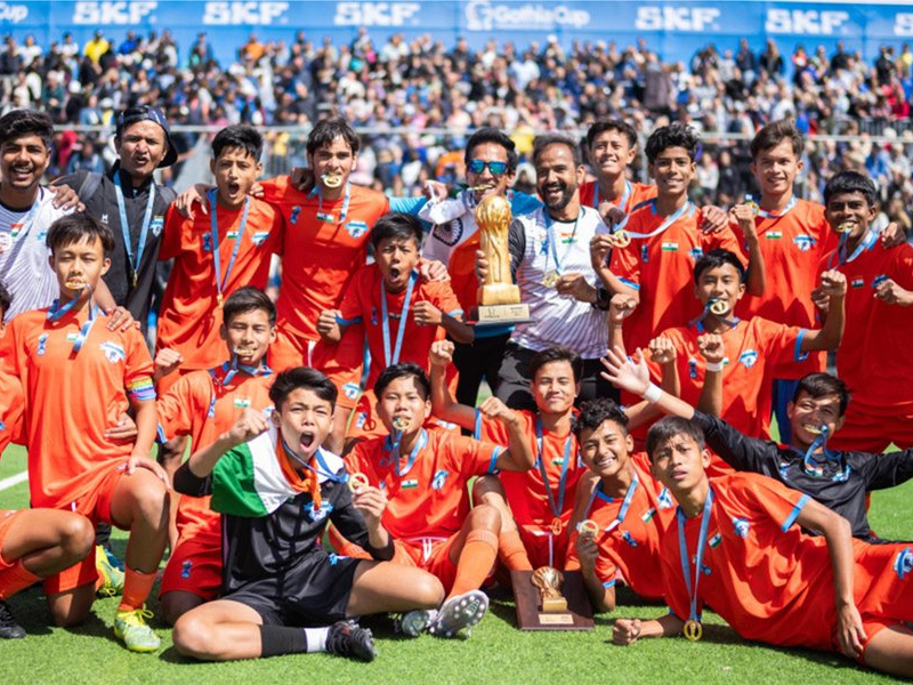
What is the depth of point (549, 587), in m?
5.340
